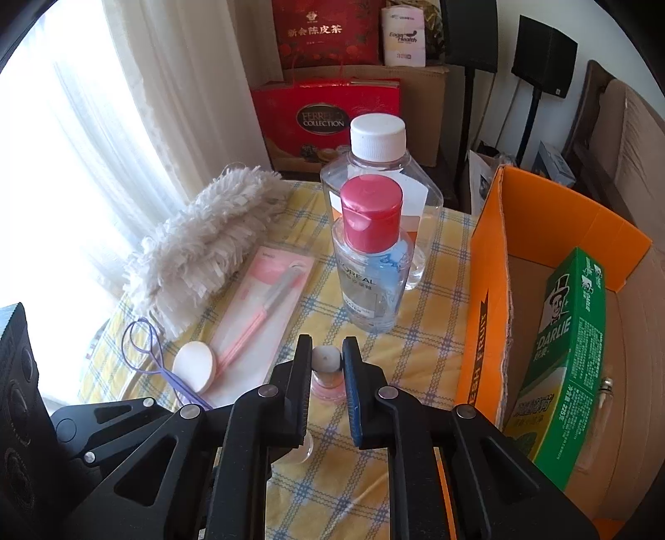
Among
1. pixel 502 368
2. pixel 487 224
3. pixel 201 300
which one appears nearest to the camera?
pixel 502 368

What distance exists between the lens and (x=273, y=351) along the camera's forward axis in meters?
0.197

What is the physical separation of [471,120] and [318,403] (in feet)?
3.136

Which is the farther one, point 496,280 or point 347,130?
point 347,130

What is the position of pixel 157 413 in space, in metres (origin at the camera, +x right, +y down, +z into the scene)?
(-0.094, 0.077, 0.105)

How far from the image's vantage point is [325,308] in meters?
0.214

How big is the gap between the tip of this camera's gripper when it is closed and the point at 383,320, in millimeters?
58

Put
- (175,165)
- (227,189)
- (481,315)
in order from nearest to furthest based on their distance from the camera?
(481,315)
(227,189)
(175,165)

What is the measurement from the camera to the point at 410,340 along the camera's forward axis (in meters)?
0.189

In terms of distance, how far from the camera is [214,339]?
0.678ft

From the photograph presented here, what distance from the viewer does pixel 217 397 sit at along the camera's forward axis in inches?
6.99

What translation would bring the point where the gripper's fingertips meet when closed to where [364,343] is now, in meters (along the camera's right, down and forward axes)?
(0.029, 0.016, 0.063)

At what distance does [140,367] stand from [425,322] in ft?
0.855

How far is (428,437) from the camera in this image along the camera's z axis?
0.188ft

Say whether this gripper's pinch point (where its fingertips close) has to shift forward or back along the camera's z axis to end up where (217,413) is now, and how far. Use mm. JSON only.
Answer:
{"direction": "back", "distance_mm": 56}

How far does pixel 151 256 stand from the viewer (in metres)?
0.182

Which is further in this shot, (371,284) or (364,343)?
(364,343)

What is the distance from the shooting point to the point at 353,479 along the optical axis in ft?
0.445

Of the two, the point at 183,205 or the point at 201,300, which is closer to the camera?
the point at 201,300

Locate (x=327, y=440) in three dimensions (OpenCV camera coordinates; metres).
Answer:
(0.002, 0.117, 0.155)

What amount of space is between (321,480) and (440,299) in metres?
0.173

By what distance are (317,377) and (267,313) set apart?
106mm

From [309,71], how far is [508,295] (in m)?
0.599

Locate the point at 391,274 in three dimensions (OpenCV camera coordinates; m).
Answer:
(0.035, -0.001, 0.131)

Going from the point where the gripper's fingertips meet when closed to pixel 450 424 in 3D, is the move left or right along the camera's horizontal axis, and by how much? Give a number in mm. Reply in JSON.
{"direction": "right", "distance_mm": 39}

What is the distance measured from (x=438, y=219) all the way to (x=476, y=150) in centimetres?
72.6

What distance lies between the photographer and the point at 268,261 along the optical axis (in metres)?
0.243
